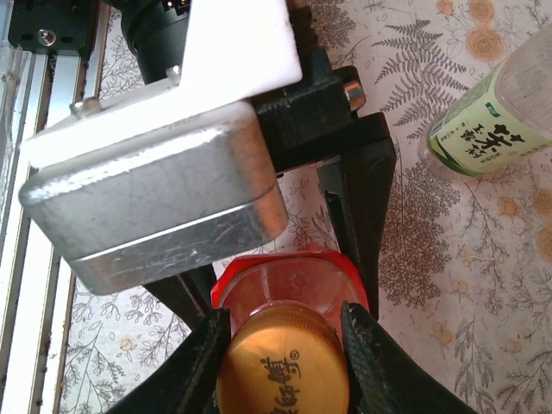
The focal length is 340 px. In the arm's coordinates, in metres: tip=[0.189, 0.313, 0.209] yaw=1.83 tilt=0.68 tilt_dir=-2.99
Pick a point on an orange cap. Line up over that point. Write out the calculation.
Orange cap: pixel (285, 364)
Going straight down, the gripper lands at: (284, 322)
Offset right in the picture ~ -0.001 m
Offset up in the picture ~ -0.008 m
Picture right, in the arm's axes = (cos(yaw), sin(yaw)) = (cos(1.83), sin(1.83)) = (-0.256, 0.967)
Picture up, in the arm's axes = (-sin(yaw), cos(yaw)) = (-0.967, -0.256)
Move = offset right * picture right + offset up * picture up = -0.001 * (-0.256, 0.967) + (-0.008) * (-0.967, -0.256) = (0.008, 0.001) m
Target = tip + move = (0.189, 0.313) + (0.008, 0.001) = (0.197, 0.314) m
Length of the move = sqrt(0.008**2 + 0.001**2) = 0.008 m
Lined up to begin with (within 0.02 m)? 0.008 < 0.02, so yes
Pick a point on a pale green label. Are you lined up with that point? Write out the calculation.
Pale green label: pixel (476, 137)
Going straight down, the gripper lands at: (284, 322)
Offset right in the picture ~ 0.152 m
Offset up in the picture ~ 0.111 m
Picture right, in the arm's axes = (cos(yaw), sin(yaw)) = (cos(1.83), sin(1.83)) = (-0.256, 0.967)
Picture up, in the arm's axes = (-sin(yaw), cos(yaw)) = (-0.967, -0.256)
Move = offset right * picture right + offset up * picture up = 0.152 * (-0.256, 0.967) + 0.111 * (-0.967, -0.256) = (-0.146, 0.119) m
Target = tip + move = (0.189, 0.313) + (-0.146, 0.119) = (0.043, 0.432) m
Length of the move = sqrt((-0.146)**2 + 0.119**2) = 0.188 m
Lined up (within 0.02 m)? 0.188 >= 0.02, so no
